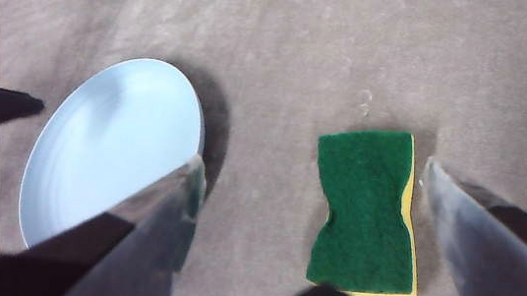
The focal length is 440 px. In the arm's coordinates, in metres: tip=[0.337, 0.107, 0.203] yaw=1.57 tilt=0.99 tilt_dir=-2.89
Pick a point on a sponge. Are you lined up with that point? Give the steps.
Sponge: at (367, 210)
Where the gripper would land if lowered vertically: (409, 270)
Gap right in the picture ≈ -0.022 m
Gap up in the picture ≈ 0.036 m
Picture right, in the arm's axes = (cos(yaw), sin(yaw)) = (cos(1.57), sin(1.57)) = (0.001, 1.000)
Picture up, in the arm's axes = (-sin(yaw), cos(yaw)) = (-1.000, 0.001)
Move = gap right × picture right + gap up × picture up = -0.022 × (0.001, 1.000) + 0.036 × (-1.000, 0.001) = (-0.036, -0.022) m
Goal = tip + move = (0.337, 0.107) + (-0.036, -0.022) = (0.301, 0.085) m
Distance to move = √((-0.036)² + (-0.022)²) = 0.042 m
Lined up (within 0.02 m)? 0.042 ≥ 0.02, so no
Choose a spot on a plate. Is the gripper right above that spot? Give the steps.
Plate: at (113, 147)
Where the gripper would land if lowered vertically: (409, 270)
Gap right in the picture ≈ -0.277 m
Gap up in the picture ≈ 0.131 m
Picture right, in the arm's axes = (cos(yaw), sin(yaw)) = (cos(1.57), sin(1.57)) = (0.001, 1.000)
Picture up, in the arm's axes = (-sin(yaw), cos(yaw)) = (-1.000, 0.001)
Move = gap right × picture right + gap up × picture up = -0.277 × (0.001, 1.000) + 0.131 × (-1.000, 0.001) = (-0.131, -0.277) m
Goal = tip + move = (0.337, 0.107) + (-0.131, -0.277) = (0.206, -0.170) m
Distance to move = √((-0.131)² + (-0.277)²) = 0.306 m
Lined up (within 0.02 m)? 0.306 ≥ 0.02, so no
